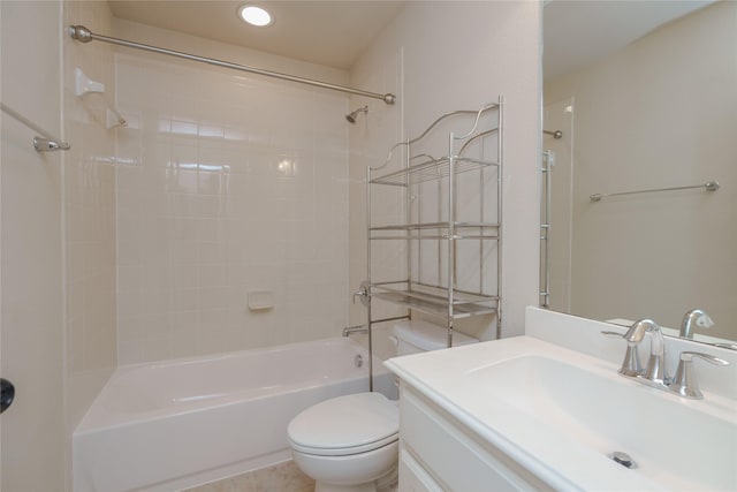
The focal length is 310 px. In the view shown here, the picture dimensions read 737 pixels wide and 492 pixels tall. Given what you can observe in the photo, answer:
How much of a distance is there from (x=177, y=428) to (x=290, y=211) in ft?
4.73

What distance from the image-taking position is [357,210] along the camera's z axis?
93.7 inches

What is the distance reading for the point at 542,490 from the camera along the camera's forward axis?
0.46 metres

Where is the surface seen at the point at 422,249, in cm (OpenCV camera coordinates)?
(28, 2, 166)

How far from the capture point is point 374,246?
6.91ft

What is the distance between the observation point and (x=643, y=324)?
2.26 ft

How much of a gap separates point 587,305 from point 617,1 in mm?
870

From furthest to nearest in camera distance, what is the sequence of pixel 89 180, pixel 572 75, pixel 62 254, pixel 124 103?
pixel 124 103, pixel 89 180, pixel 62 254, pixel 572 75

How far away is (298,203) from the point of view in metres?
2.35

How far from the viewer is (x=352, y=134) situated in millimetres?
2436

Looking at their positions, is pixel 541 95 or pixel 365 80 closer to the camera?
pixel 541 95

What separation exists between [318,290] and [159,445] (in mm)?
1295

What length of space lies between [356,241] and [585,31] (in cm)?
174

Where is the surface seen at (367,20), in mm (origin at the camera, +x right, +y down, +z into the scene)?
(-3, -1345, 1872)

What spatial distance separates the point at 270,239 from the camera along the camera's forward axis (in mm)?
2275

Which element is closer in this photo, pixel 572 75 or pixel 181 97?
pixel 572 75

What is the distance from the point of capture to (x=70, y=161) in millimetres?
1280

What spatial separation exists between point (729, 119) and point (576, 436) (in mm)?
774

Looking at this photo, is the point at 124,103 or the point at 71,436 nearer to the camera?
the point at 71,436

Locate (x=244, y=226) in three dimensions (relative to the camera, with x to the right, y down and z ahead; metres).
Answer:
(-0.87, -0.14, 2.20)

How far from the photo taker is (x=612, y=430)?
686mm

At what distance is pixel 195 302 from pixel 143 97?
1316 mm

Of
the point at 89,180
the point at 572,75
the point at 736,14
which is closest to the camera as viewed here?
the point at 736,14
